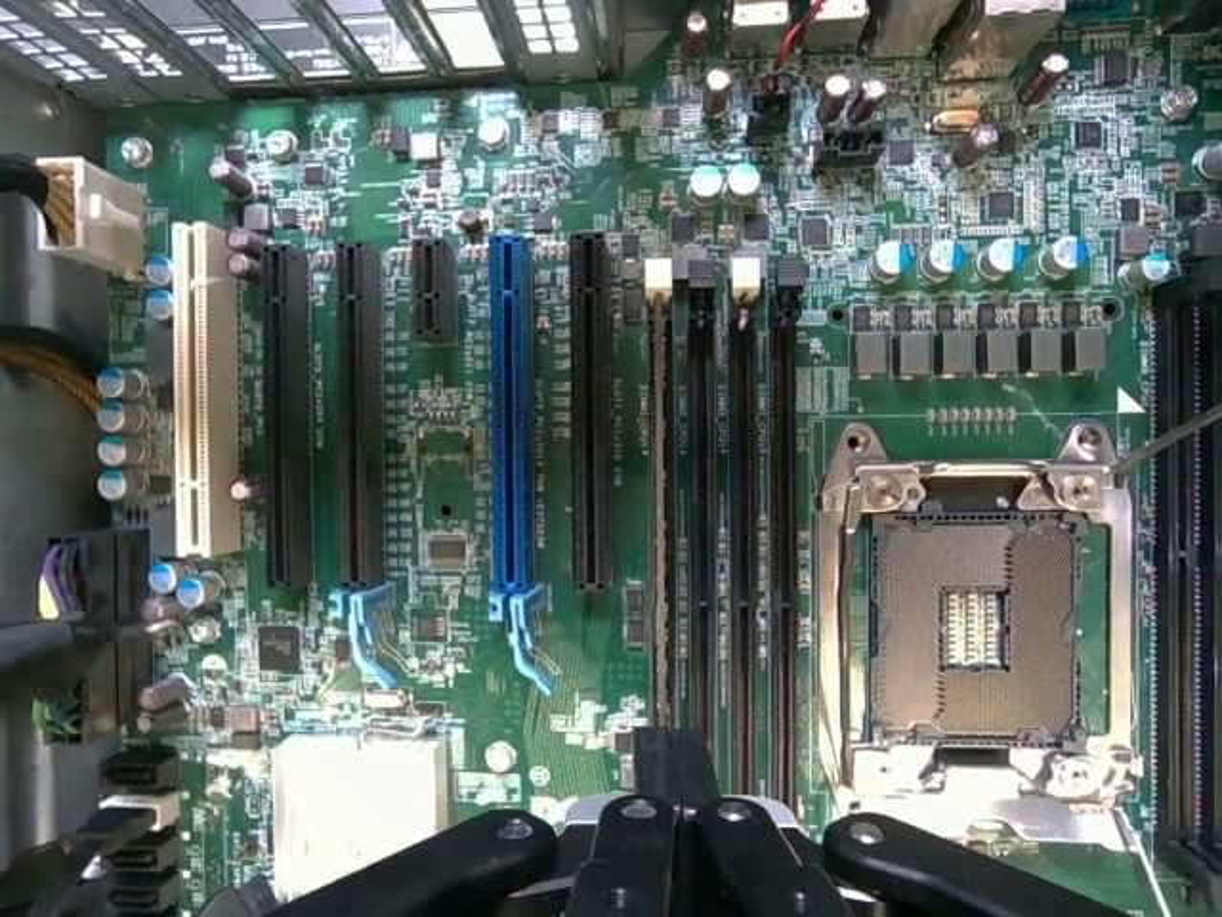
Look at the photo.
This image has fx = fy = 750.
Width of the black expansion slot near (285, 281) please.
Approx. 0.011 m.
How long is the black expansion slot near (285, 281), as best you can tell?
Approx. 0.088 m.
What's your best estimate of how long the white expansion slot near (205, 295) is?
Approx. 0.085 m.
